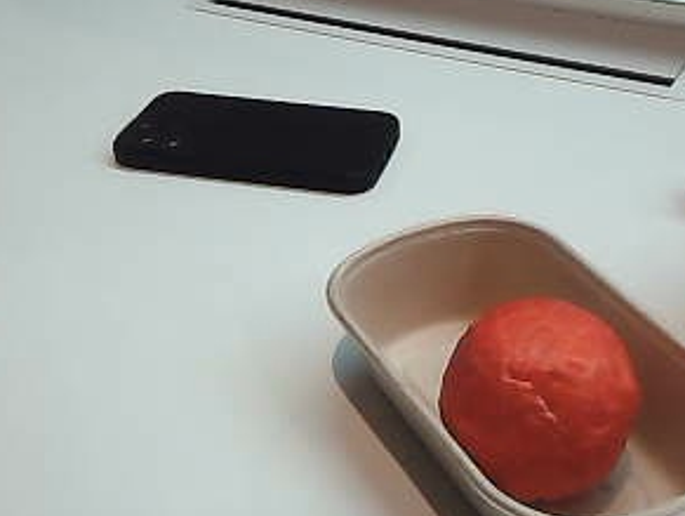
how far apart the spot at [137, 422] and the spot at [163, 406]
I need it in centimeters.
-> 1.4 centimeters
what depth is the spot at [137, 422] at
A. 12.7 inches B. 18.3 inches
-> B
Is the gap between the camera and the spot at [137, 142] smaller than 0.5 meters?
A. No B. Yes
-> A
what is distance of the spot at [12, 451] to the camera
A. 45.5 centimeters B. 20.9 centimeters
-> A
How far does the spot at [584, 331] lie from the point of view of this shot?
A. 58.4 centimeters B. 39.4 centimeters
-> B
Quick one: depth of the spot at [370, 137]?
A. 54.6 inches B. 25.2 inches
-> B
